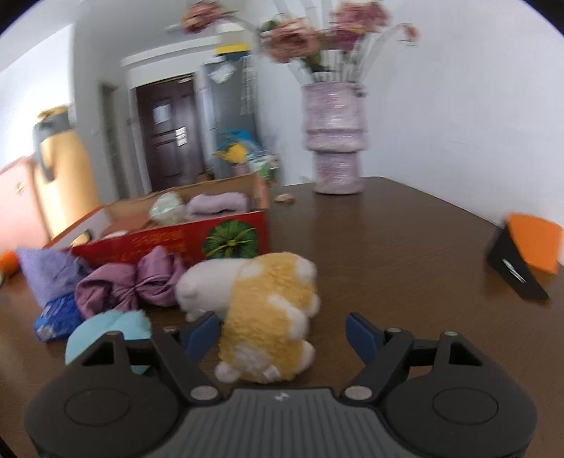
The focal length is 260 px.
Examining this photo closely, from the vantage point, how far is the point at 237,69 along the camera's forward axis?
242.7 cm

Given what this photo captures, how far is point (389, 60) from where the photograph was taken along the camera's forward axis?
49.6cm

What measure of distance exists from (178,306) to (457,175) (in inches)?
21.07

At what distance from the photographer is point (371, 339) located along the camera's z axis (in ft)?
0.354

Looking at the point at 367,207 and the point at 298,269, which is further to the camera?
the point at 367,207

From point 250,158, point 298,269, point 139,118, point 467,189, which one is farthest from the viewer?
point 139,118

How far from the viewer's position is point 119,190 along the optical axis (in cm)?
317.4

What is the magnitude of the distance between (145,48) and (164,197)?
4512mm

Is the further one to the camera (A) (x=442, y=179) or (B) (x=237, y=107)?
(B) (x=237, y=107)

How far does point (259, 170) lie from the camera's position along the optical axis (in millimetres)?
1941

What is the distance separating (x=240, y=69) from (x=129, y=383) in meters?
3.219

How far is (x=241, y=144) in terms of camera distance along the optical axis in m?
2.474

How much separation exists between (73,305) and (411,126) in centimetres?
71.2

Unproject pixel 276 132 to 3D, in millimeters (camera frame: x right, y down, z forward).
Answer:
(-55, -978, 1983)

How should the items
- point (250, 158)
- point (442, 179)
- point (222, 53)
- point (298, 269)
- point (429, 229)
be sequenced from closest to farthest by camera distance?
point (298, 269) < point (429, 229) < point (442, 179) < point (250, 158) < point (222, 53)

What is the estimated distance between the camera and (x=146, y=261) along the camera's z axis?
0.228 metres

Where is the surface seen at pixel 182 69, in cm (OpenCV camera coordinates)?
(-176.1, -322.6, 352.0)

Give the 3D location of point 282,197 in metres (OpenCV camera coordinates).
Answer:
(-0.001, -0.114, 0.526)

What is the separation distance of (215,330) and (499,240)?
320 mm

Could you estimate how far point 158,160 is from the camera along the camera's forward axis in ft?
13.665

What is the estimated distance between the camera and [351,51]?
36.6 cm

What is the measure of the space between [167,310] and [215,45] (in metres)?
4.790

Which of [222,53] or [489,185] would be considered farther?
[222,53]
